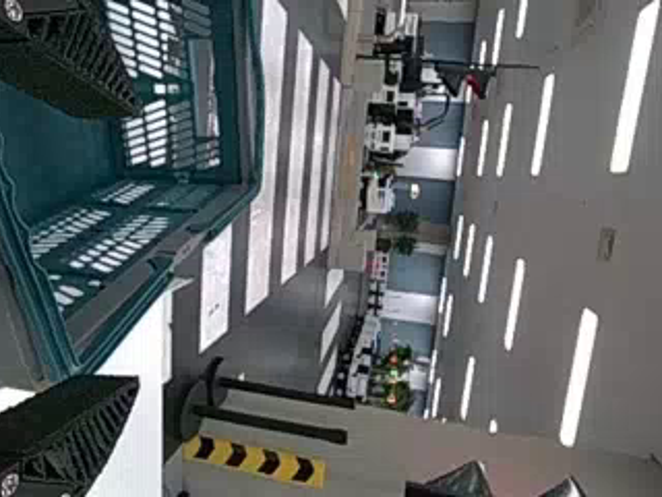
The camera sees pixel (191,226) at a depth of 0.35 meters.
In camera coordinates, pixel (352,305) has a depth of 11.47 meters.
From the viewpoint of this photo, pixel (305,276) is 5.25 meters away.
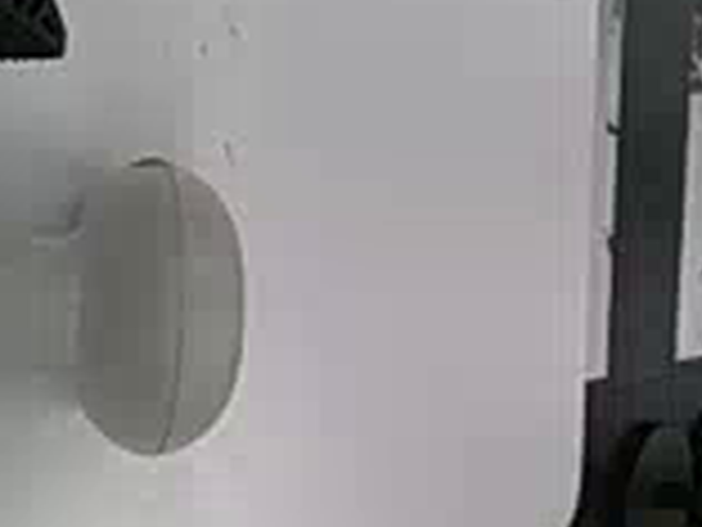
The camera sees pixel (33,457) at a depth of 0.26 meters.
In camera coordinates, pixel (348,443) has a depth of 0.35 meters.
From the viewpoint of this photo, pixel (245,24) is 0.31 meters away.
